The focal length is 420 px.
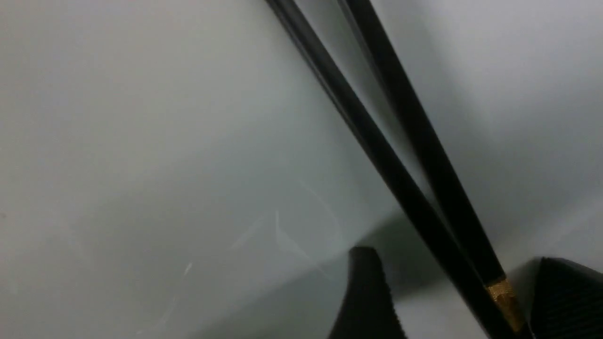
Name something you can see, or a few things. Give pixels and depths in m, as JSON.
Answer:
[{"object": "chopsticks", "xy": [464, 235], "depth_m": 0.111}]

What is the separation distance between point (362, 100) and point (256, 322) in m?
0.07

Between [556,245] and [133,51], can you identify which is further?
[556,245]

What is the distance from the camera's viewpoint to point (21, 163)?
0.346ft

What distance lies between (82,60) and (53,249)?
50mm

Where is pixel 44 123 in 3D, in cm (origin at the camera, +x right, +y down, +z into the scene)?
(-6.3, -1.3, 10.3)

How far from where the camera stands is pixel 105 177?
0.356 ft

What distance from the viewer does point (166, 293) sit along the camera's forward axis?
4.68 inches

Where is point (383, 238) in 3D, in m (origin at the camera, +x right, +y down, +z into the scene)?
(0.022, 0.018, 0.118)

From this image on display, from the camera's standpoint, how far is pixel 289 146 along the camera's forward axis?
11.0cm

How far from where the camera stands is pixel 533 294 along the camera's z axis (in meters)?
0.12

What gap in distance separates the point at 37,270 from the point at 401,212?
0.10 meters

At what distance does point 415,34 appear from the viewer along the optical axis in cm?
10.3

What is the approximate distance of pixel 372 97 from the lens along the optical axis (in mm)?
108

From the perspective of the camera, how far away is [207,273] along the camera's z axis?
118 mm

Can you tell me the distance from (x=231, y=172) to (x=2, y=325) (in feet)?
0.25

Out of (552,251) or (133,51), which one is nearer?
(133,51)
